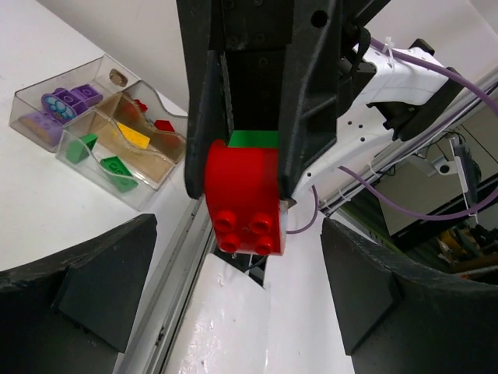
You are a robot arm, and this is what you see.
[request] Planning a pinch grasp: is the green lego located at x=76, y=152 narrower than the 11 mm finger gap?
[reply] No
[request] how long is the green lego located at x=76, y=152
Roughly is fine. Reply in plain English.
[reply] Approximately 54 mm.
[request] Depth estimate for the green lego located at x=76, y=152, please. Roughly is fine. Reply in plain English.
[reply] Looks like 446 mm.
